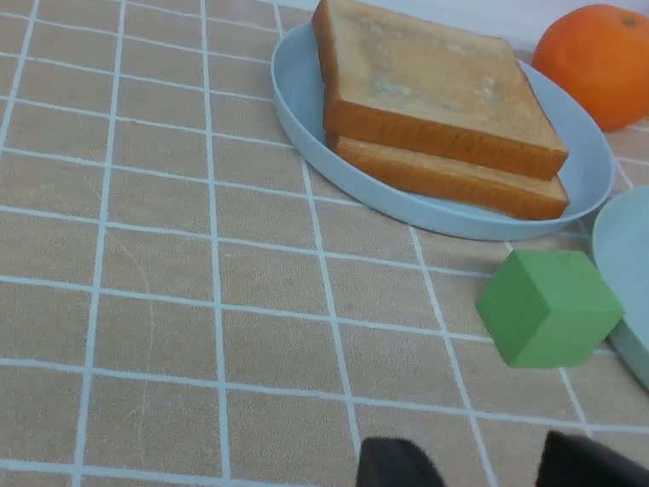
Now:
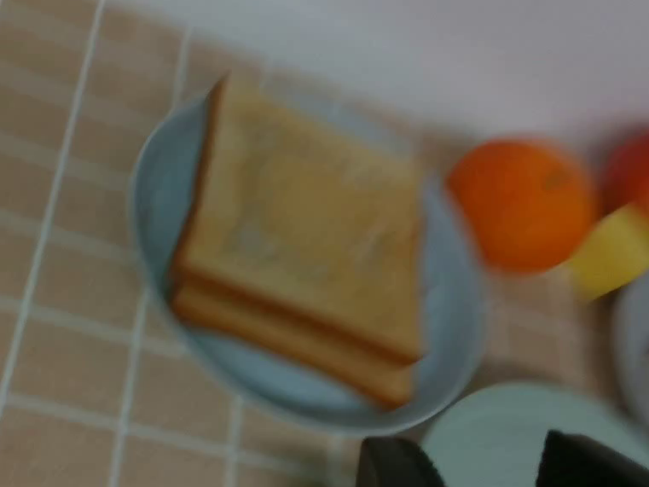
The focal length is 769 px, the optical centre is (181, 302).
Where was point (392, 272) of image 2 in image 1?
[519, 111]
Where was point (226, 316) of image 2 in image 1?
[385, 159]
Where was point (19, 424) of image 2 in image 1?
[235, 255]
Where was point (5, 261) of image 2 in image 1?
[184, 152]
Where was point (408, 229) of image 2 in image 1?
[519, 83]
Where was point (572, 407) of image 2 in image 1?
out of view
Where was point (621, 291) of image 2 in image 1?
out of view
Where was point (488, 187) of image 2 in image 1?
[578, 46]
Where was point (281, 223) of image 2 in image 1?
[409, 85]
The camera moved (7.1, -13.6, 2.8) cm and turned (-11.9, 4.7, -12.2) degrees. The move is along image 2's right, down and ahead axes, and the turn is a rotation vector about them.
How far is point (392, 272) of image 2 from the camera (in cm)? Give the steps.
In image 1: (519, 111)
Lens distortion: small
With the camera's turn undone = (519, 111) rotated by (11.9, -4.7, 12.2) degrees = (516, 15)
Disparity in y = 15 - 272 = -257 px
Pixels from centre = 15 - 302 = -287 px
Depth = (focal length × move down - pixels from centre × move ahead) / disparity = (769 × (-13.6) - (-287) × 2.8) / (-257) = (-10458.4 - (-803.6)) / (-257) = -9654.8 / (-257) = 37.6 cm
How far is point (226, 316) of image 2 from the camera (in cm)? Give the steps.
In image 1: (385, 159)
Lens distortion: small
With the camera's turn undone = (385, 159) rotated by (11.9, -4.7, 12.2) degrees = (372, 33)
Disparity in y = 33 - 316 = -283 px
Pixels from centre = 33 - 302 = -269 px
Depth = (focal length × move down - pixels from centre × move ahead) / disparity = (769 × (-13.6) - (-269) × 2.8) / (-283) = (-10458.4 - (-753.2)) / (-283) = -9705.2 / (-283) = 34.3 cm
